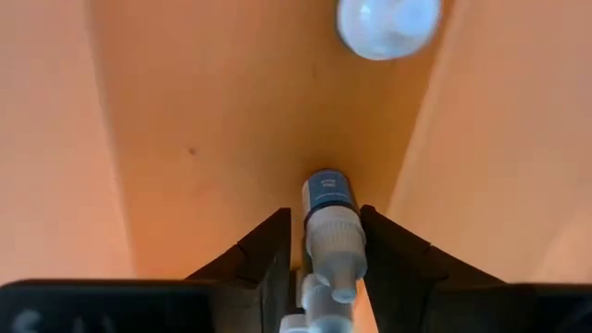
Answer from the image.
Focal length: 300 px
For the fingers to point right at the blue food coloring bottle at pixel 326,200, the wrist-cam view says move up.
